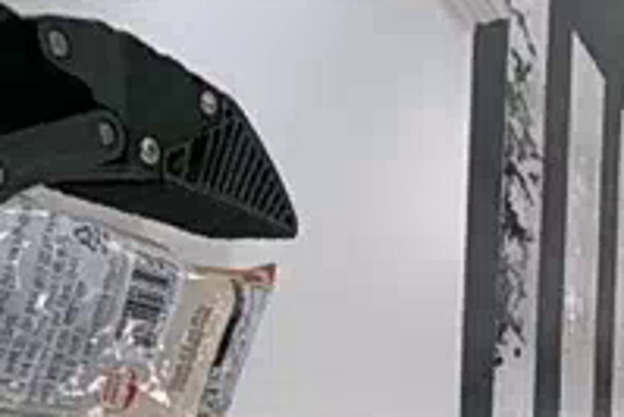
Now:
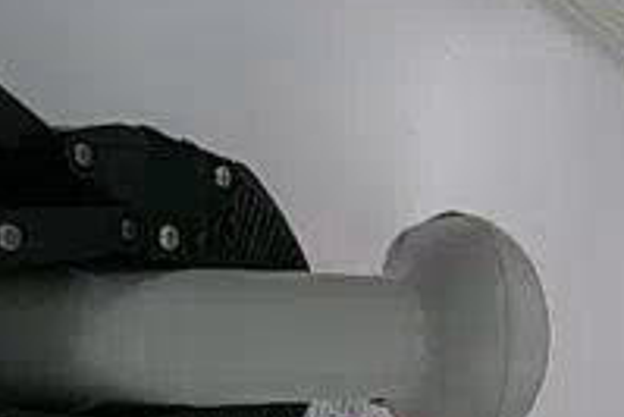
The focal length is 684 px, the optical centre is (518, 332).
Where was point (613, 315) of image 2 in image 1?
[360, 213]
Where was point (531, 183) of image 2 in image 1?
[269, 49]
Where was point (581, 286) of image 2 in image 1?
[325, 178]
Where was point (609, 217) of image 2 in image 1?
[361, 104]
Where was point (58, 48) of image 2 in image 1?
out of view
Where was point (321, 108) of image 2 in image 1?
out of view
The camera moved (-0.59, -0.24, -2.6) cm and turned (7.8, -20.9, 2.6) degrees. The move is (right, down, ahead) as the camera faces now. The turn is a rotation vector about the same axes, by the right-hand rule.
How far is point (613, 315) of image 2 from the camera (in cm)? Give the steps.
Match in image 1: (360, 213)
Lens distortion: small
Corrected for the turn = (360, 213) rotated by (-7.8, 20.9, -2.6) degrees = (611, 311)
Parallax in y = 311 - 315 = -4 px, too small to triangulate
Depth ≈ 51.6 cm
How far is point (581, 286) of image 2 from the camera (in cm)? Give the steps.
Match in image 1: (325, 178)
Lens distortion: small
Corrected for the turn = (325, 178) rotated by (-7.8, 20.9, -2.6) degrees = (577, 281)
Parallax in y = 281 - 286 = -5 px, too small to triangulate
Depth ≈ 49.1 cm
